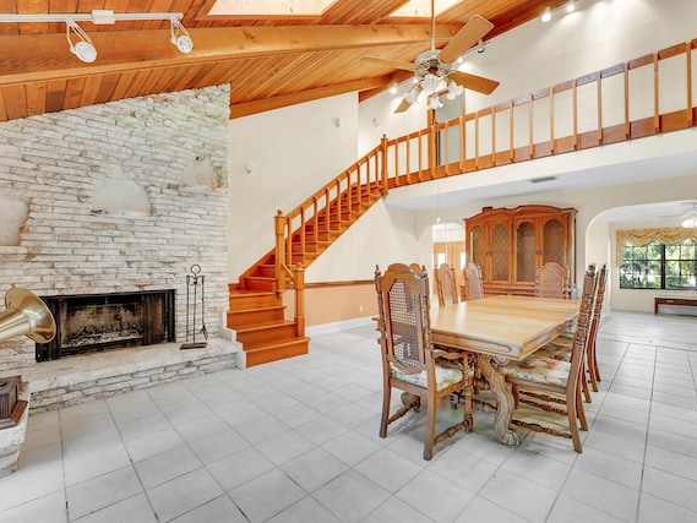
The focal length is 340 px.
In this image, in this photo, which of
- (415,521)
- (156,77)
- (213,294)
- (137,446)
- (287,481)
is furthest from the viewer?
(213,294)

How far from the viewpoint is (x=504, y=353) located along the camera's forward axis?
6.47 ft

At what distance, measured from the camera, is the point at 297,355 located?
172 inches

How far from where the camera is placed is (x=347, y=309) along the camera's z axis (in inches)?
247

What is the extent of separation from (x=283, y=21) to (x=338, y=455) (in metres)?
3.90

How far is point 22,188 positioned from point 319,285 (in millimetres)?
3824

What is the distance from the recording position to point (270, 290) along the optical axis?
16.3ft

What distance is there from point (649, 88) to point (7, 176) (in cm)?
799

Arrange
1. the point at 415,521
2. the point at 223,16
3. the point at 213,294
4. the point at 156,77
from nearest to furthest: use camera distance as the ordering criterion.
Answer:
1. the point at 415,521
2. the point at 223,16
3. the point at 156,77
4. the point at 213,294

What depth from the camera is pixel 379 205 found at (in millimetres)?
6888

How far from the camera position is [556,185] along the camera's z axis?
5.35 meters

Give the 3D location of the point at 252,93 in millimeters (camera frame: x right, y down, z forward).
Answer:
(-1401, -2460, 4993)

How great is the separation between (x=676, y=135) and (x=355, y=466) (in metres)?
4.77

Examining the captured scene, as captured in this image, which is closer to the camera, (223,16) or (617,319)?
(223,16)

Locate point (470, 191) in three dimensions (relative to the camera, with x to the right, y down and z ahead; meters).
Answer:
(2.06, -1.17, 5.70)

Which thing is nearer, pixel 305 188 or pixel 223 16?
pixel 223 16

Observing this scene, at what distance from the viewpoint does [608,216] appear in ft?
23.7

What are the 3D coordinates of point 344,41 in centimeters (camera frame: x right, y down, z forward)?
(-4, -268, 413)

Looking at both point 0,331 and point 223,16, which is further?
point 223,16

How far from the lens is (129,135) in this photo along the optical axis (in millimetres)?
3617

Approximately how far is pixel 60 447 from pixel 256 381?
1.55 m

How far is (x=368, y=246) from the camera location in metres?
6.69

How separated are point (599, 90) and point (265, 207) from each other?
4.96 m
